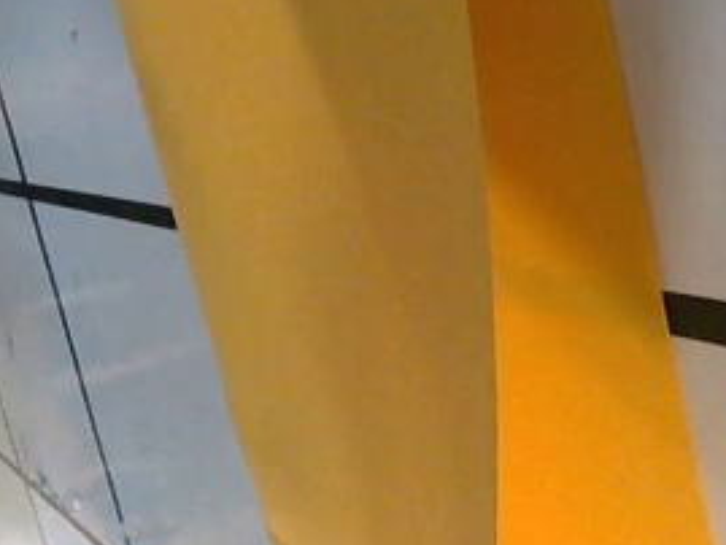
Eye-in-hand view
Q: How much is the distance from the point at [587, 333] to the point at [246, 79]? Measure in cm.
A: Estimated: 6.0 cm.
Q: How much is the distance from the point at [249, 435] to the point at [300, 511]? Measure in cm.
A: Estimated: 1.6 cm.
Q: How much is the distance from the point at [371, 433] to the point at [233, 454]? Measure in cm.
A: Estimated: 5.5 cm.
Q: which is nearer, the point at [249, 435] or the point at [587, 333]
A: The point at [587, 333] is nearer the lens.
